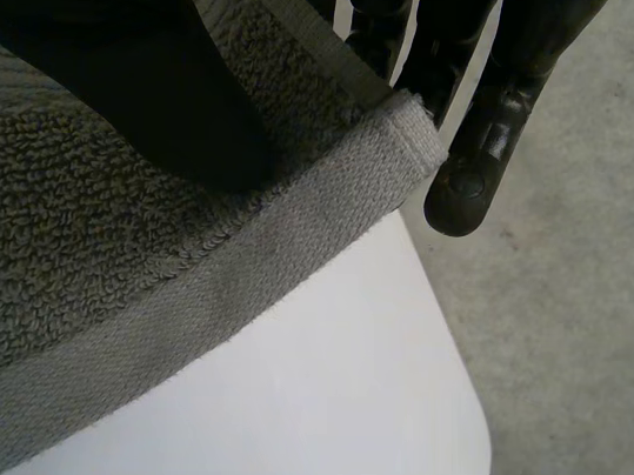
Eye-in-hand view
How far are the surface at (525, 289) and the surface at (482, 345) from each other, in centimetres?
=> 8.9 cm
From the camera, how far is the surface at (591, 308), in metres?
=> 0.521 m
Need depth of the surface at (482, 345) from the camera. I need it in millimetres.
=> 581 mm
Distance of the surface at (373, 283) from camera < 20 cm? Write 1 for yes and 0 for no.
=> 0
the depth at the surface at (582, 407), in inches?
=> 21.6 in
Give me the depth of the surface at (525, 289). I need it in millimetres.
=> 544 mm
